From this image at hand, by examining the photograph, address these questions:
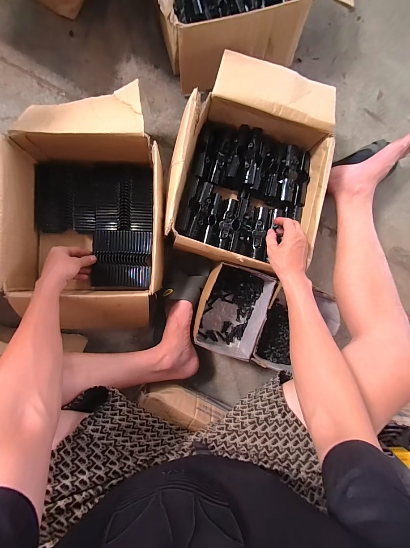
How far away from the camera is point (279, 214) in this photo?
24.69 inches

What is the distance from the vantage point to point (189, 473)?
1.095 feet

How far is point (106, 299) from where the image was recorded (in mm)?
496

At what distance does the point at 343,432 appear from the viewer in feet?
1.109

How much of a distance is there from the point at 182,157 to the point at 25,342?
1.408 ft

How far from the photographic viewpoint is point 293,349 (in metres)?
0.442

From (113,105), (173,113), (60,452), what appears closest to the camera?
(60,452)

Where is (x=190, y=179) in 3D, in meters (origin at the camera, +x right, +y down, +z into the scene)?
(-0.037, -0.219, 0.592)

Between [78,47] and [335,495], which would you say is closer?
[335,495]

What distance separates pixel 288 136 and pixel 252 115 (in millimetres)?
101

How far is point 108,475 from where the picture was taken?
0.371 meters

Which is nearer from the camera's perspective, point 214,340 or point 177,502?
point 177,502

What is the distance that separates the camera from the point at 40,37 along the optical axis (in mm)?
595

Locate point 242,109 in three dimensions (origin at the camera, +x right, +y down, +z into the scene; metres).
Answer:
(0.082, -0.371, 0.583)

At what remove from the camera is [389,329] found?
0.481 m

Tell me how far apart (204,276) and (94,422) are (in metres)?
0.367

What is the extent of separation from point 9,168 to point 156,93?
39.5 cm

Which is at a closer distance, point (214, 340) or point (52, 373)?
point (52, 373)

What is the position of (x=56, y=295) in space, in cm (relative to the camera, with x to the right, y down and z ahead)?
(-26.5, 3.8, 43.5)

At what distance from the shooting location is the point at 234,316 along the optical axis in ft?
2.162

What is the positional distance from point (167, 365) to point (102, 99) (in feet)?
1.918

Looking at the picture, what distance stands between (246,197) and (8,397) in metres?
0.587

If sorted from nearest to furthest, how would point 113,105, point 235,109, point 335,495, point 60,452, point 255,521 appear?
point 335,495, point 255,521, point 60,452, point 113,105, point 235,109
